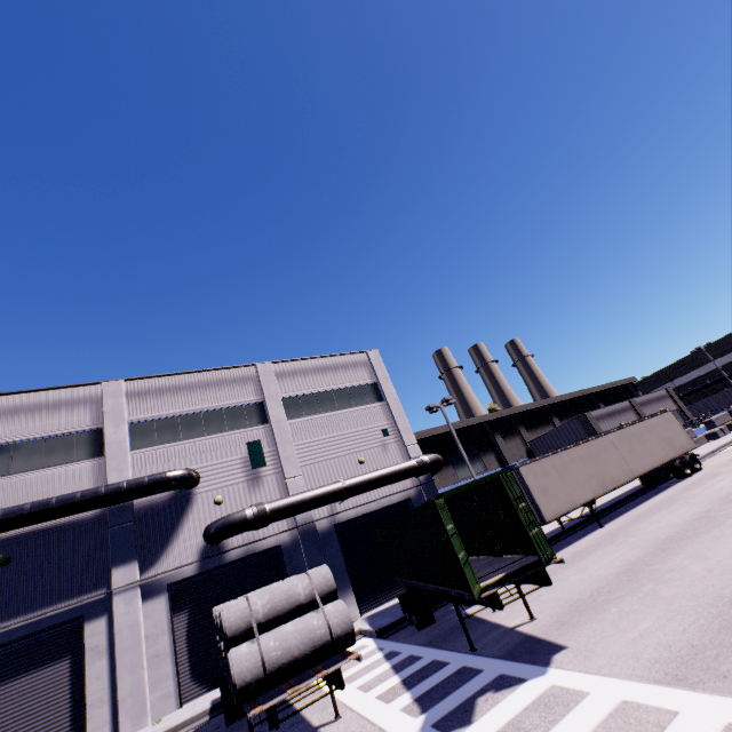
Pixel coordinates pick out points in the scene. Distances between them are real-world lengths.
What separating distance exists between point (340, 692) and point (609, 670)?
7.31 m

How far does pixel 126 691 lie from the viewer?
1385 centimetres

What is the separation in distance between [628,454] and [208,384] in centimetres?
2456

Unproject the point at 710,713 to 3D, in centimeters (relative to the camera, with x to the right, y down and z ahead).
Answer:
(429, 432, 455)

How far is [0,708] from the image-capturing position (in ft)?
42.4

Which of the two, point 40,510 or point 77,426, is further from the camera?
point 77,426

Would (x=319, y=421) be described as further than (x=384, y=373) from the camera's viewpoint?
No

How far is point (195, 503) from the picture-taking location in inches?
711

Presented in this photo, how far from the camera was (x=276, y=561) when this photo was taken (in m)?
18.2

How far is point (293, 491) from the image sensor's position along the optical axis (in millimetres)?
19812

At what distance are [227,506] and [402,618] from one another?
979 cm

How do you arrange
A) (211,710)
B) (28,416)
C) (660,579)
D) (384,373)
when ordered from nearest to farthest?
(660,579)
(211,710)
(28,416)
(384,373)

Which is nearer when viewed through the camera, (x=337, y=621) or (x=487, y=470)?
(x=337, y=621)

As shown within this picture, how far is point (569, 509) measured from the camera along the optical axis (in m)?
17.3

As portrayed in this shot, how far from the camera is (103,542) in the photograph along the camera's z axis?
52.6 feet

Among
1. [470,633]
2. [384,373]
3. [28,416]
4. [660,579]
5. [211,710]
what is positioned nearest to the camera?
[660,579]

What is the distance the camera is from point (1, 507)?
15484 mm

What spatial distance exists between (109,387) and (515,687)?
2109 cm

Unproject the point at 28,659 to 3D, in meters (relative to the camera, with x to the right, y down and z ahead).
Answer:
(-12.68, 11.01, 13.73)

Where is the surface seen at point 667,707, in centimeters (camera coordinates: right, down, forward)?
(406, 459, 493)

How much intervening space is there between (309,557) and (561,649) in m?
13.3

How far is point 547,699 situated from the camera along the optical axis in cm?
614

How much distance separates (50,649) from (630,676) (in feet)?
63.1
